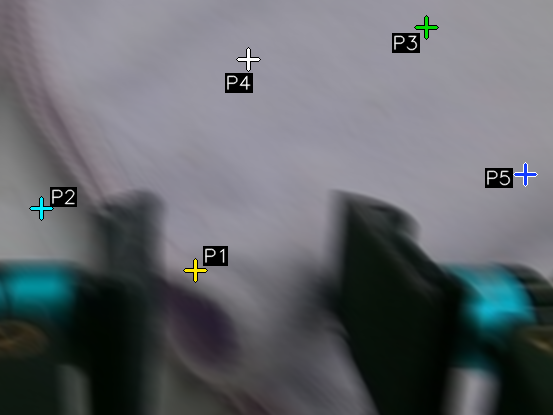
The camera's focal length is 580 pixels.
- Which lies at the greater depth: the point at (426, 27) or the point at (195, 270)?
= point at (426, 27)
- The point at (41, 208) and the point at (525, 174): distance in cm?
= 16.3
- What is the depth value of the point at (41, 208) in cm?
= 12.7
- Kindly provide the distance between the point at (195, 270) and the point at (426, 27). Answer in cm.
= 18.5
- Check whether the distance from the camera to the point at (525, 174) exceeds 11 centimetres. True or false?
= True
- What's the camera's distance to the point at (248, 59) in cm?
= 18.5
